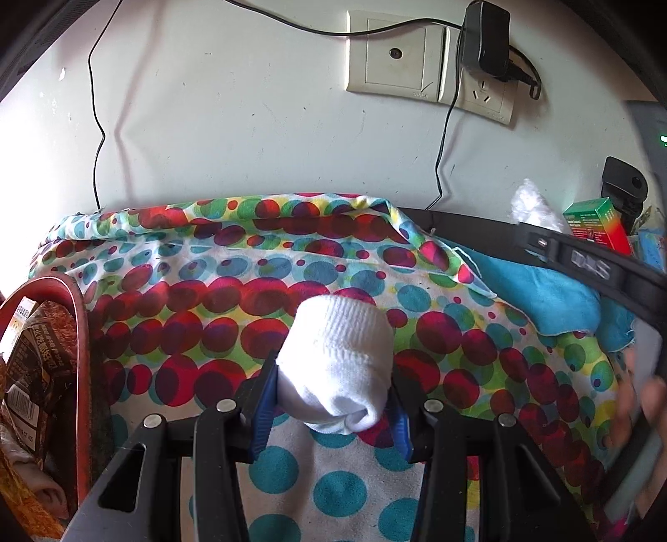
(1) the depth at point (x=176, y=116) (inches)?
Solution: 7 in
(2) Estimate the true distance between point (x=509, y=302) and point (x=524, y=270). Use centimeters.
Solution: 5 cm
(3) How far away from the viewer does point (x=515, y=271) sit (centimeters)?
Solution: 19 cm
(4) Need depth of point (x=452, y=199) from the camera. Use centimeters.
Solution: 26 cm
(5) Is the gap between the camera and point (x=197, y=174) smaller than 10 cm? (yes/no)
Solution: no
